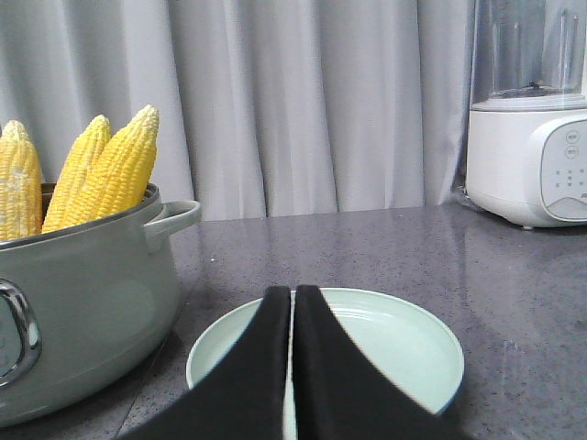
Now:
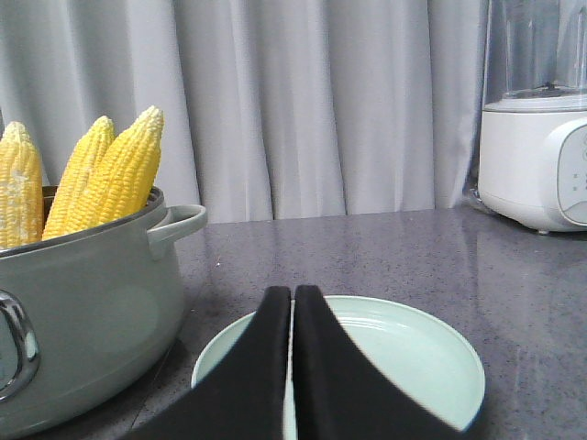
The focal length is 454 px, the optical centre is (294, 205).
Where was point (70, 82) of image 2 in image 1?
[66, 81]
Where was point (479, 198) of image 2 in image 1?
[467, 195]
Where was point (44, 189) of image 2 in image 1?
[43, 186]
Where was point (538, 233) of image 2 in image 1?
[523, 228]
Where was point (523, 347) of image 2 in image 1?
[503, 335]
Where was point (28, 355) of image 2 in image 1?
[31, 342]
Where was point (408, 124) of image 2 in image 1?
[398, 123]
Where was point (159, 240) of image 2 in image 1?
[154, 234]
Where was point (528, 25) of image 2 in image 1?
[514, 26]
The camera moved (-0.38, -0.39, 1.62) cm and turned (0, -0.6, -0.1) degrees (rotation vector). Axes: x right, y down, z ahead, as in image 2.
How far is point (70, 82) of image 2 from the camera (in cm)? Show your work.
Match in image 1: (66, 81)
Lens distortion: small
Corrected for the turn = (66, 81) rotated by (0, 0.6, 0.1) degrees = (72, 81)
Parallax in x = 72 − 70 = 2 px, too small to triangulate
Estimated depth ≈ 76.3 cm
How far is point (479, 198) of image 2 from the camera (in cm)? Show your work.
Match in image 1: (467, 195)
Lens distortion: small
Corrected for the turn = (467, 195) rotated by (0, 0.6, 0.1) degrees = (472, 195)
Parallax in x = 472 − 479 = -7 px, too small to triangulate
Estimated depth ≈ 75.9 cm
